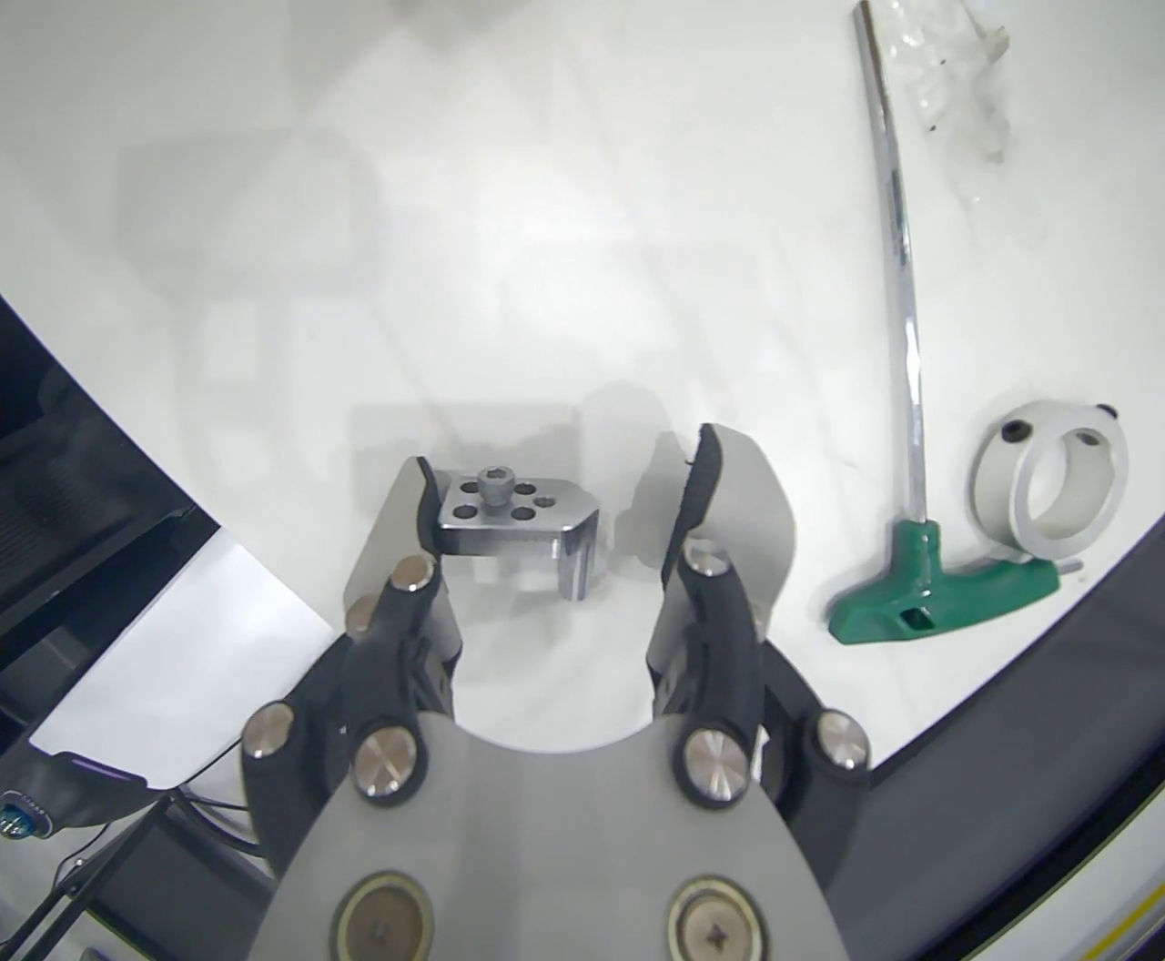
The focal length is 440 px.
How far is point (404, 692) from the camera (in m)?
0.064
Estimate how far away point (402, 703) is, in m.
0.062
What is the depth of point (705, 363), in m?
0.124
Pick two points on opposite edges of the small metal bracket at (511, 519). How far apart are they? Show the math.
Actual size: about 3.9 cm
Edge pixels: (446, 495), (594, 550)
Apparent size = sqrt((594 - 446)^2 + (550 - 495)^2) = 158 px
